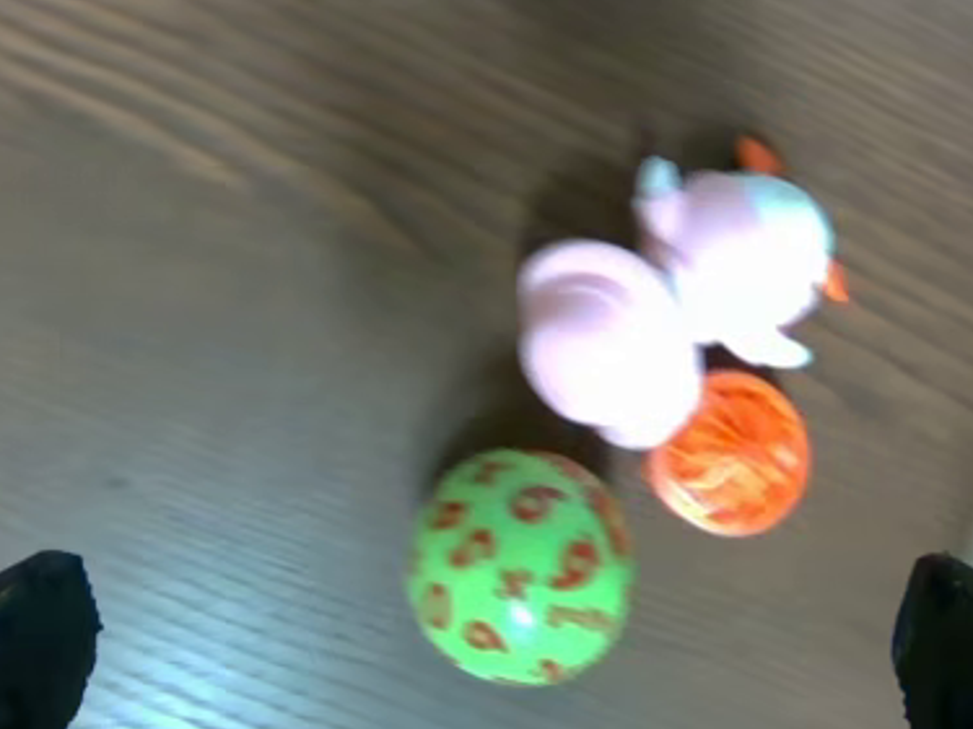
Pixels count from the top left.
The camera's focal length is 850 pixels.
> Along the approach direction, how far must the gripper still advance to reach the orange lattice ball in mm?
About 147 mm
> Teleop check — nudging the hand 290 mm forward, would it still be short of the pink toy at 611,354?
No
> What lateral offset separates the pink toy at 611,354 from the gripper's fingertips in mm?
Right 39 mm
> The orange lattice ball is on the left or the right of the end effector?
Right
